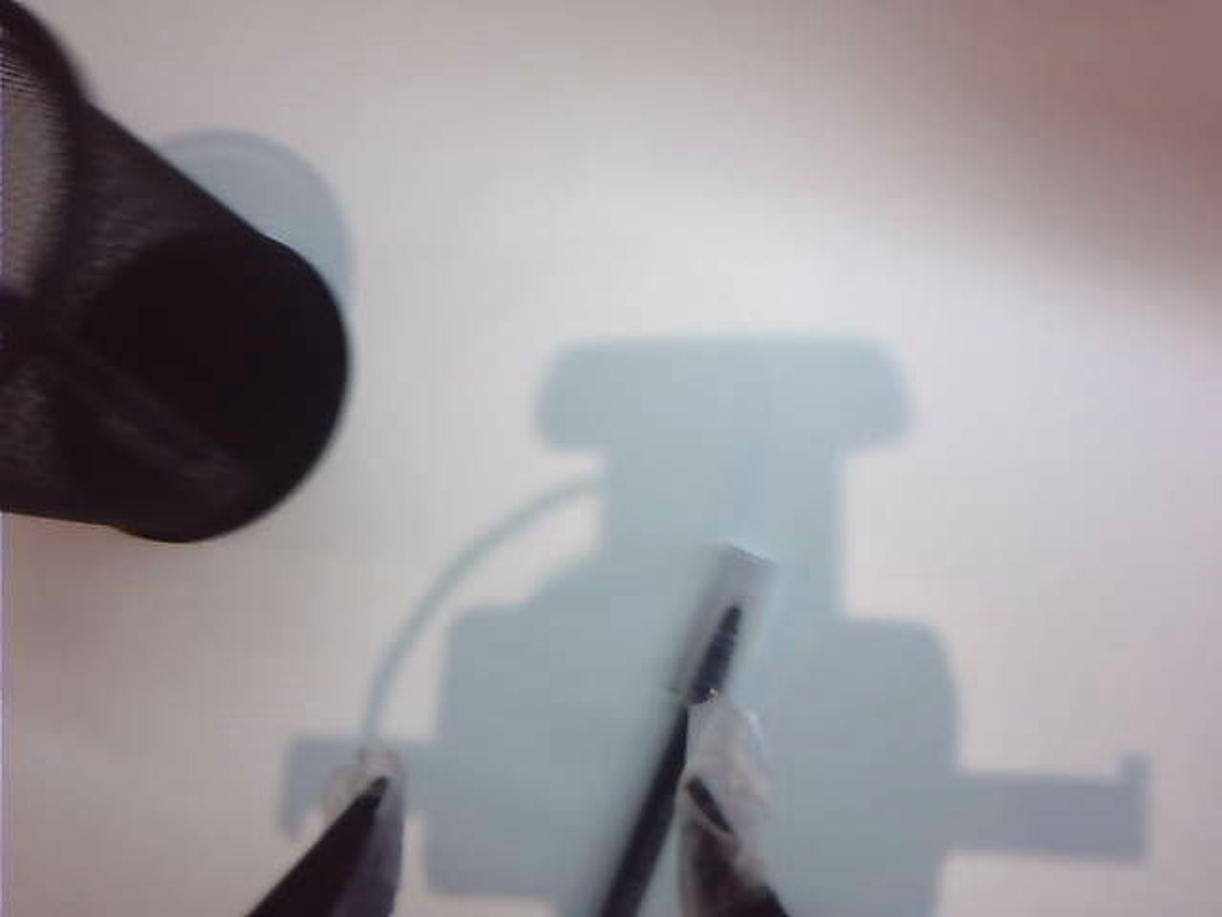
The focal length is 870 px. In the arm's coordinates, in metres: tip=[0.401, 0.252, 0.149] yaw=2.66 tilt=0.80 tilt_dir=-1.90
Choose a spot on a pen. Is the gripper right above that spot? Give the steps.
Pen: pixel (659, 789)
Going straight down, the gripper lands at: (659, 730)
Error right in the picture ≈ 0.000 m
Error up in the picture ≈ -0.013 m
Picture right, in the arm's axes = (cos(yaw), sin(yaw)) = (cos(2.66), sin(2.66)) = (-0.886, 0.463)
Picture up, in the arm's axes = (-sin(yaw), cos(yaw)) = (-0.463, -0.886)
Move = error right × picture right + error up × picture up = 0.000 × (-0.886, 0.463) + (-0.013) × (-0.463, -0.886) = (0.006, 0.012) m
New position = tip + move = (0.401, 0.252) + (0.006, 0.012) = (0.407, 0.264) m
Distance to move = √(0.006² + 0.012²) = 0.013 m
Lined up (within 0.02 m)? 0.013 < 0.02, so yes
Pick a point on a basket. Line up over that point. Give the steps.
Basket: pixel (153, 365)
Going straight down, the gripper lands at: (659, 730)
Error right in the picture ≈ -0.085 m
Error up in the picture ≈ 0.066 m
Picture right, in the arm's axes = (cos(yaw), sin(yaw)) = (cos(2.66), sin(2.66)) = (-0.886, 0.463)
Picture up, in the arm's axes = (-sin(yaw), cos(yaw)) = (-0.463, -0.886)
Move = error right × picture right + error up × picture up = -0.085 × (-0.886, 0.463) + 0.066 × (-0.463, -0.886) = (0.045, -0.098) m
New position = tip + move = (0.401, 0.252) + (0.045, -0.098) = (0.446, 0.154) m
Distance to move = √(0.045² + (-0.098)²) = 0.108 m
Lined up to begin with (within 0.02 m)? 0.108 ≥ 0.02, so no
